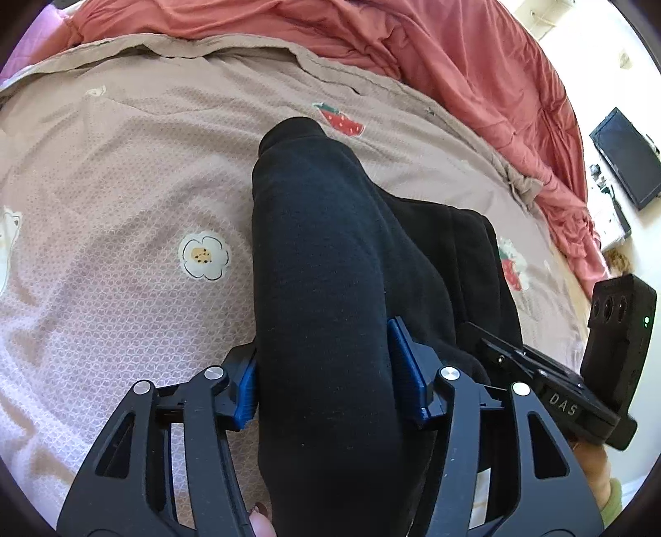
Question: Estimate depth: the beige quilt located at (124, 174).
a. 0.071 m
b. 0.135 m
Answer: b.

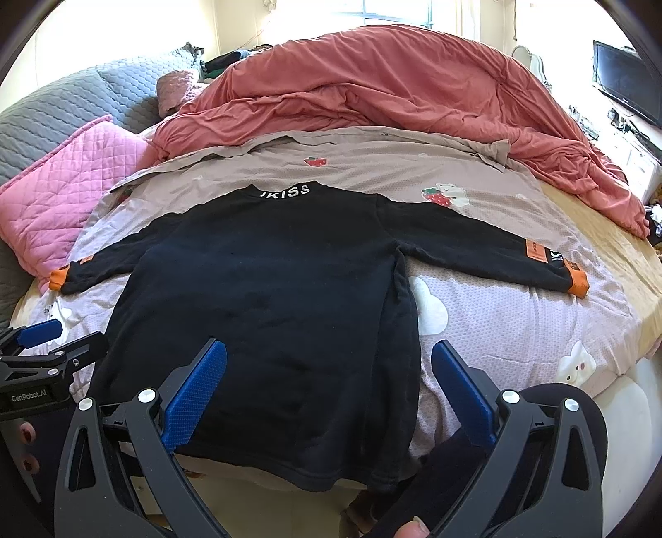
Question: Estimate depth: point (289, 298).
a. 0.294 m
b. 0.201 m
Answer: a.

